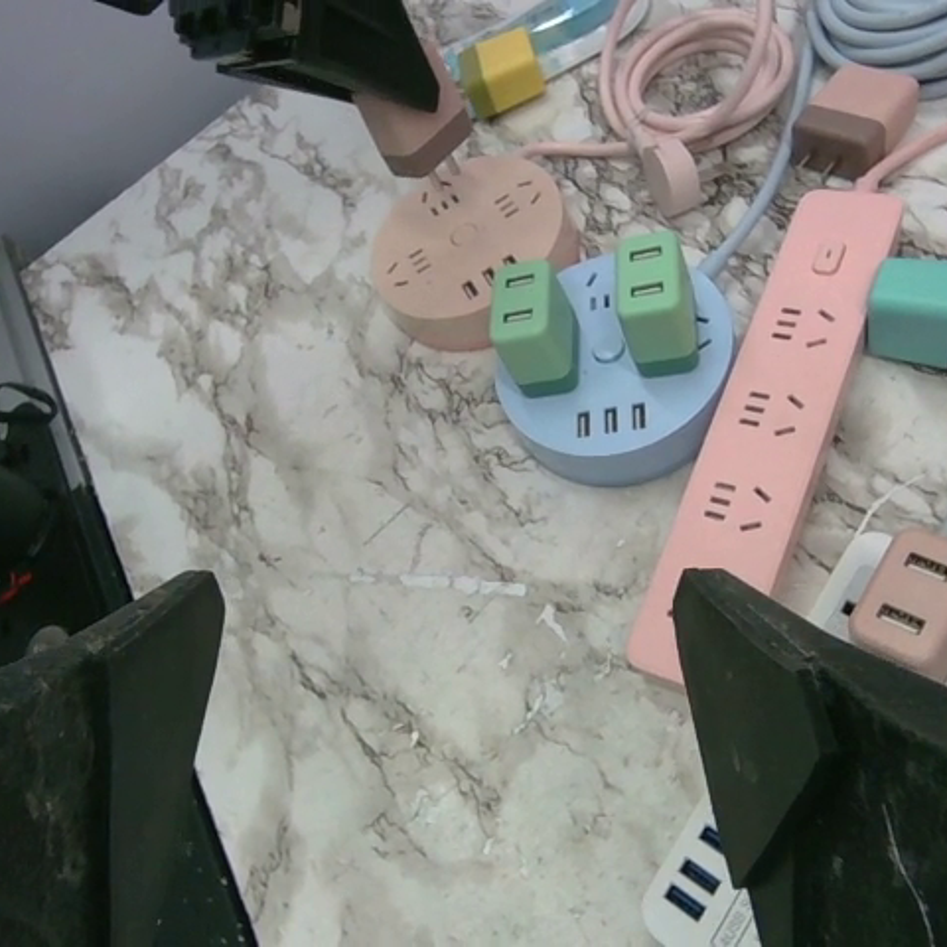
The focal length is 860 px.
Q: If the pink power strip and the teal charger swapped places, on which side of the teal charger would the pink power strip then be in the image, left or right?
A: right
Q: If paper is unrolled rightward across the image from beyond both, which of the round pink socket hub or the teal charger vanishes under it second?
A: the teal charger
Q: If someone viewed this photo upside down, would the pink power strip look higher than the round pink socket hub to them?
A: yes
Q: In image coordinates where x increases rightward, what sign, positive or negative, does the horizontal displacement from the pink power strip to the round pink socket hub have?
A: negative
